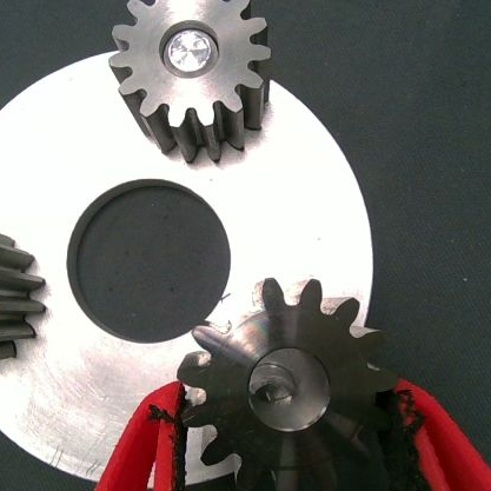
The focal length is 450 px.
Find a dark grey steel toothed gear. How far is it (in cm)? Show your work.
Pixel: (290, 382)
Opposite edges: (204, 450), (376, 330)
Apparent span = √((376 − 204)² + (450 − 330)²) = 210 px
Physical span ≈ 4.0 cm
Distance = focal length × physical span / apparent span = 450 × 4.0 / 210 = 8.6 cm
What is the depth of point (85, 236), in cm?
15.1
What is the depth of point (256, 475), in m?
0.09
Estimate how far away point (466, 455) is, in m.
0.07
